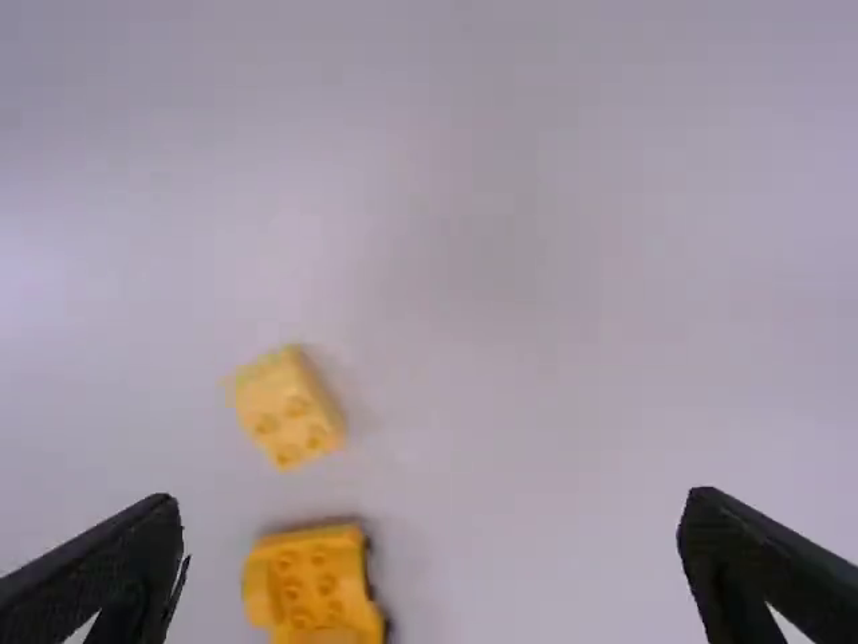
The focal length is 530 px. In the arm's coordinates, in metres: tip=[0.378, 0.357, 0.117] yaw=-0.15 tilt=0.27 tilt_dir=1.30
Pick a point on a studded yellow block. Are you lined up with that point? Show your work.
Studded yellow block: at (288, 407)
Where the gripper would land: (423, 345)
Error right in the picture ≈ -0.059 m
Error up in the picture ≈ -0.022 m
Picture right, in the arm's axes = (cos(yaw), sin(yaw)) = (cos(-0.15), sin(-0.15)) = (0.989, -0.149)
Picture up, in the arm's axes = (-sin(yaw), cos(yaw)) = (0.149, 0.989)
Move = error right · picture right + error up · picture up = -0.059 · (0.989, -0.149) + (-0.022) · (0.149, 0.989) = (-0.062, -0.013) m
Target = tip + move = (0.378, 0.357) + (-0.062, -0.013) = (0.316, 0.344) m
Length of the move = √((-0.062)² + (-0.013)²) = 0.063 m
Lined up (within 0.02 m)? 0.063 ≥ 0.02, so no
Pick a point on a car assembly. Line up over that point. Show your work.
Car assembly: at (317, 585)
Where the gripper would land: (423, 345)
Error right in the picture ≈ -0.051 m
Error up in the picture ≈ -0.108 m
Picture right, in the arm's axes = (cos(yaw), sin(yaw)) = (cos(-0.15), sin(-0.15)) = (0.989, -0.149)
Picture up, in the arm's axes = (-sin(yaw), cos(yaw)) = (0.149, 0.989)
Move = error right · picture right + error up · picture up = -0.051 · (0.989, -0.149) + (-0.108) · (0.149, 0.989) = (-0.067, -0.099) m
Target = tip + move = (0.378, 0.357) + (-0.067, -0.099) = (0.311, 0.258) m
Length of the move = √((-0.067)² + (-0.099)²) = 0.120 m
Lined up to begin with (within 0.02 m)? 0.120 ≥ 0.02, so no
